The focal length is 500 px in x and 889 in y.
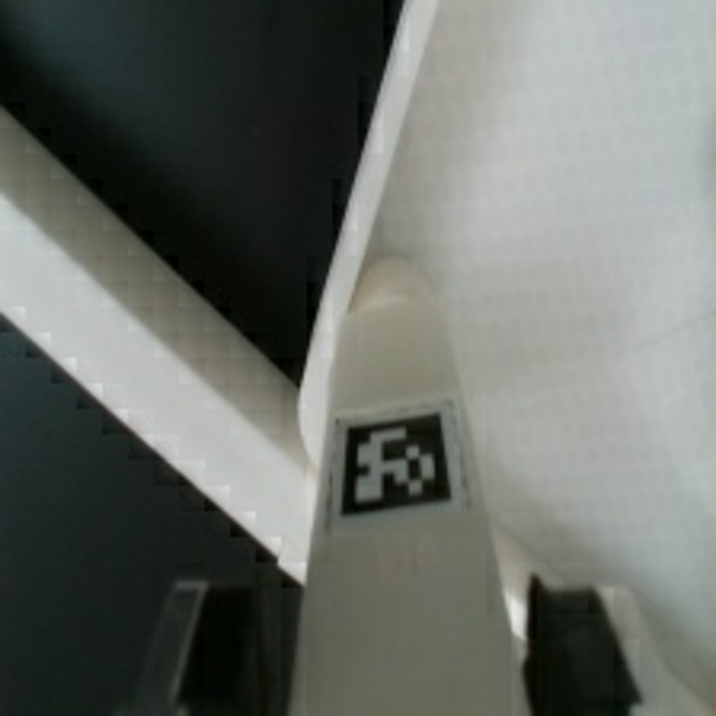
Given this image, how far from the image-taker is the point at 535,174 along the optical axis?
16.4 cm

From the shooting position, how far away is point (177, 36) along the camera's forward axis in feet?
0.527

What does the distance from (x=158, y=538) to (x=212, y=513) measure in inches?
0.90

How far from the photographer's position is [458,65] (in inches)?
6.22

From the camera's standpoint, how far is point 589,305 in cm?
17.2

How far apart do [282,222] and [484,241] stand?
0.068m

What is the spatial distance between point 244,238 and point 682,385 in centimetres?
15.4

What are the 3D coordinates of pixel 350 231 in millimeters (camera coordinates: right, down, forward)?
(-4, -19, 143)

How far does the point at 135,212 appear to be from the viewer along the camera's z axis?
17.2 centimetres

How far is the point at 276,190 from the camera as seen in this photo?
0.169 meters

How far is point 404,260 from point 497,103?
0.040m

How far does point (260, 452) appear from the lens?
0.157 metres

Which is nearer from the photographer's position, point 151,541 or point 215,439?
point 215,439

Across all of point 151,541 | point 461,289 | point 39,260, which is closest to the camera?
point 39,260

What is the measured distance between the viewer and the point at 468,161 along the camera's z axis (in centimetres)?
16.4

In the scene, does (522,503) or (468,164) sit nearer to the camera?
(468,164)

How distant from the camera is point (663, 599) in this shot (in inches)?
7.58

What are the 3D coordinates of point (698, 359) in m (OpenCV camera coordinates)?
(0.115, 0.001, 0.174)

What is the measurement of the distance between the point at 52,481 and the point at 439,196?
157 millimetres

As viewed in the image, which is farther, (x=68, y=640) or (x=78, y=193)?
(x=68, y=640)

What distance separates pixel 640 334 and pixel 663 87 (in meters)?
0.046

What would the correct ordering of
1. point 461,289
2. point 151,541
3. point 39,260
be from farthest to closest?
1. point 151,541
2. point 461,289
3. point 39,260

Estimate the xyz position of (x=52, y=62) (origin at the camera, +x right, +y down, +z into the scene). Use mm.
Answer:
(-100, -53, 164)
